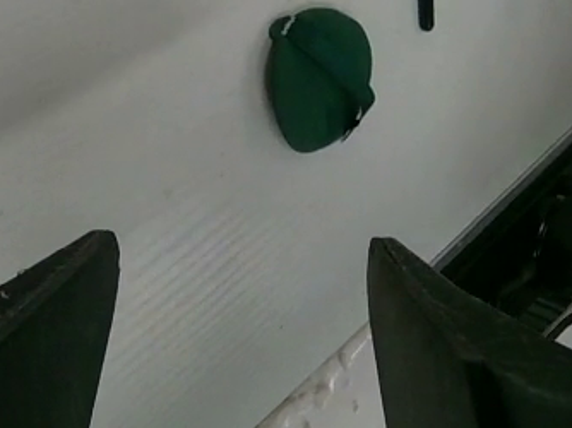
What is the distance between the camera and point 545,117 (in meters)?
0.36

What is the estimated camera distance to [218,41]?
21.1 centimetres

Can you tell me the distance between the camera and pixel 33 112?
0.586 ft

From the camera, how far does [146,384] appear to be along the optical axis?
235 mm

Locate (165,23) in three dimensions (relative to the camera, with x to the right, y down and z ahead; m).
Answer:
(-0.036, -0.057, 0.196)

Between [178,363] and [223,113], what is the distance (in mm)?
91

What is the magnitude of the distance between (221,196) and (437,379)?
0.15m

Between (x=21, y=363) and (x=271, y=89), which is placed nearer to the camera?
(x=21, y=363)

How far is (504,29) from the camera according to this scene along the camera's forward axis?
12.30 inches

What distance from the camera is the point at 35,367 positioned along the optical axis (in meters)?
0.10

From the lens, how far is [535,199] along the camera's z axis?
14.31 inches

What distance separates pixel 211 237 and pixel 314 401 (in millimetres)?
107

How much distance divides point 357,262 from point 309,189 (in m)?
0.05

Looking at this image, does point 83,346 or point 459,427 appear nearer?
point 459,427

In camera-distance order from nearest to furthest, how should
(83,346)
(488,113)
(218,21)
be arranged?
1. (83,346)
2. (218,21)
3. (488,113)

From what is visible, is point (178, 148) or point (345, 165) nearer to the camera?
point (178, 148)

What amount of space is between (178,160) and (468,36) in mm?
154

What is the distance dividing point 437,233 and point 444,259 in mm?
16

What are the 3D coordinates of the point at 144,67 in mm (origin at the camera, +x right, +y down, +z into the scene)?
(-42, -44, 197)

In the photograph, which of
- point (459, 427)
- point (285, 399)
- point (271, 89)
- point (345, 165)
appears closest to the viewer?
point (459, 427)

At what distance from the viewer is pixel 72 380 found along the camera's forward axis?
118 millimetres

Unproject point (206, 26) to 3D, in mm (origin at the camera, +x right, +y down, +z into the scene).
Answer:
(-25, -59, 206)

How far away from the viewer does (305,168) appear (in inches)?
9.99
